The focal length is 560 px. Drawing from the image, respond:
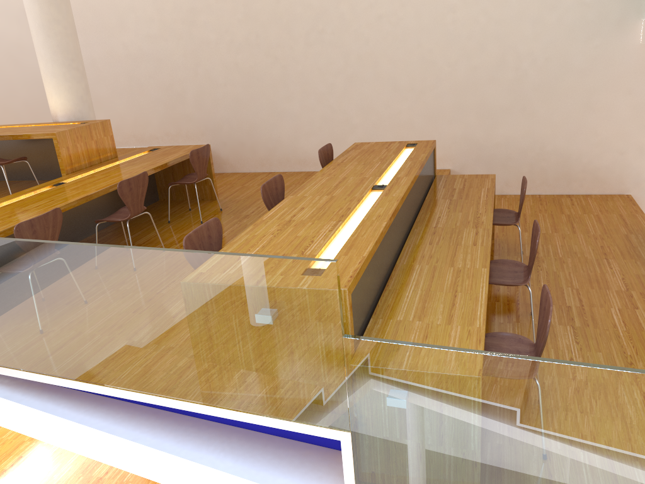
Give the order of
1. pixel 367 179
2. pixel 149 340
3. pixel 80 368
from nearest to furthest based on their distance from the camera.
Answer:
1. pixel 149 340
2. pixel 80 368
3. pixel 367 179

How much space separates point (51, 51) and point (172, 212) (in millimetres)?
1972

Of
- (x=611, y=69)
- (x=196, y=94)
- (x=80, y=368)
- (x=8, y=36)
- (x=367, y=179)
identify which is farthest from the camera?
(x=8, y=36)

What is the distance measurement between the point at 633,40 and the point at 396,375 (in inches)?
200

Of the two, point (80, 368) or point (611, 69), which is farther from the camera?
point (611, 69)

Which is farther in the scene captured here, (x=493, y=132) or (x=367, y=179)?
(x=493, y=132)

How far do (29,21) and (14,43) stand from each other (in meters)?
2.61

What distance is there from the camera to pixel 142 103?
742 centimetres

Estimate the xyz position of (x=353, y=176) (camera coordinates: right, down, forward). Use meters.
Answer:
(0.22, -0.47, 4.02)

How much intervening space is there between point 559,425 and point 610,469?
0.23 metres

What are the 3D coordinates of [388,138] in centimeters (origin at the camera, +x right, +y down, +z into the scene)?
(79, -123, 662)

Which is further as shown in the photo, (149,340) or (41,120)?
(41,120)

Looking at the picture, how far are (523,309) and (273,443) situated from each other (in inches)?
79.0

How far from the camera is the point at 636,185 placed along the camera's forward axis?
237 inches

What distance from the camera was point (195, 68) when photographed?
7025 millimetres

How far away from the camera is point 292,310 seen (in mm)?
2228

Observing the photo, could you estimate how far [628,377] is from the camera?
71.8 inches

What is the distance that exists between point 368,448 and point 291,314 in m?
0.66

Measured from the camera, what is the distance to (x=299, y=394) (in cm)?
237

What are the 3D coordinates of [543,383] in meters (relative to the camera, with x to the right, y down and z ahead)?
(0.77, 0.49, 1.94)

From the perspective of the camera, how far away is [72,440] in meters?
3.01

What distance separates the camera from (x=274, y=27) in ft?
21.5

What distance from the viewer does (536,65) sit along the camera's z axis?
5886 millimetres
